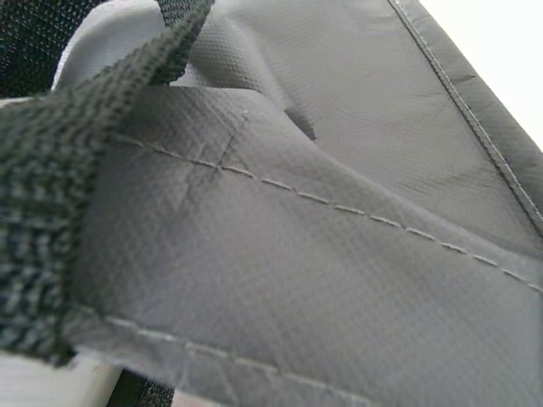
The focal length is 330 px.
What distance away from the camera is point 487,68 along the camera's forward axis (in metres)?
0.273

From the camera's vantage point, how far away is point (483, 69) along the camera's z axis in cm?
27.3

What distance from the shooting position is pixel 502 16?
25.1 cm

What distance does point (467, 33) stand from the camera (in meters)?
0.279

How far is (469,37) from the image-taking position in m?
0.280

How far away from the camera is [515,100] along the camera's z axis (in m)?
0.257

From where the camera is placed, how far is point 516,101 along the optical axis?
0.841 ft
